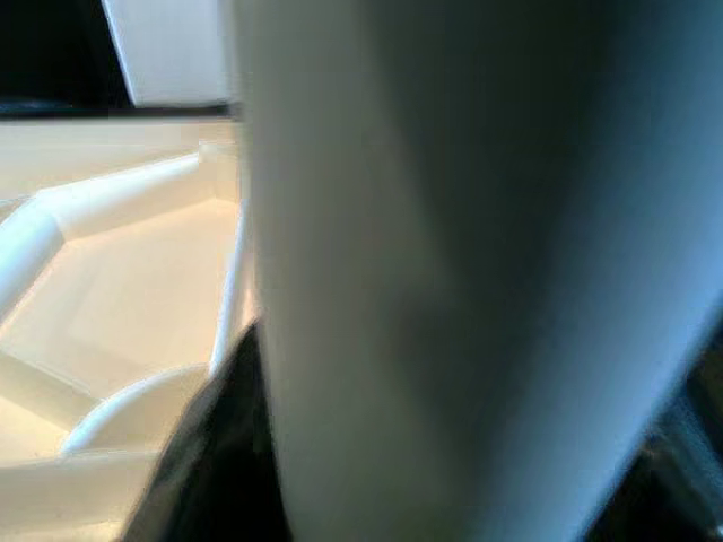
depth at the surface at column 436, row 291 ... 5.1 cm
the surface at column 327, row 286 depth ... 5.7 cm
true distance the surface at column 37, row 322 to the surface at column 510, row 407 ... 25.4 cm
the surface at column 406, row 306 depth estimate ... 5.3 cm
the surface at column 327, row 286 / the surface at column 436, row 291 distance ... 1.4 cm
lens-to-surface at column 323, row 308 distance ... 5.8 cm
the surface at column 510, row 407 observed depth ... 5.5 cm
